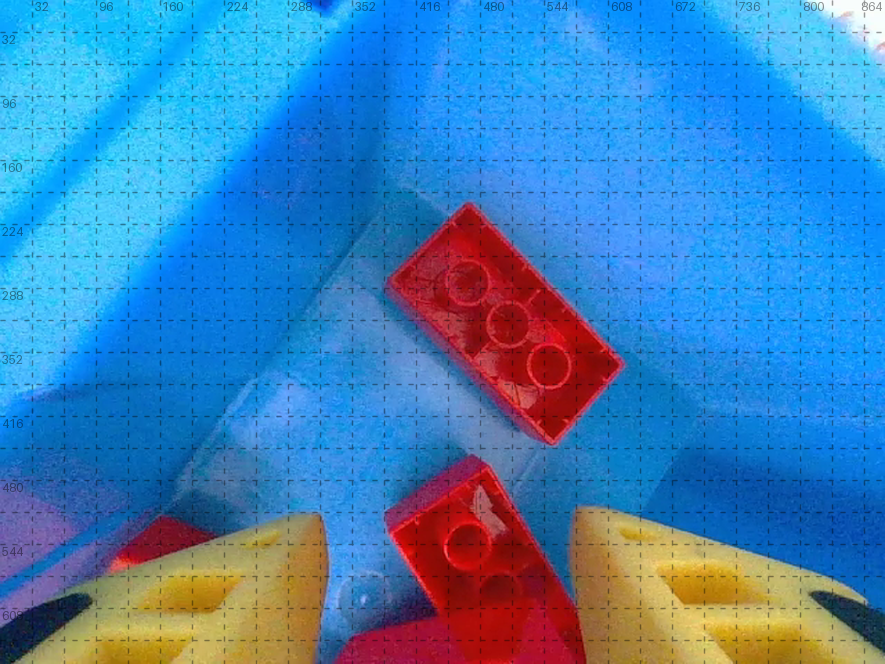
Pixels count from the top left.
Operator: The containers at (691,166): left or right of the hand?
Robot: Right.
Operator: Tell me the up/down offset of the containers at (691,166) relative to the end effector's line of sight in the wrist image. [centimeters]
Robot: Up: 5.9 centimetres.
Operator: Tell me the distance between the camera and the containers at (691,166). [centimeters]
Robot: Around 8.6 centimetres.
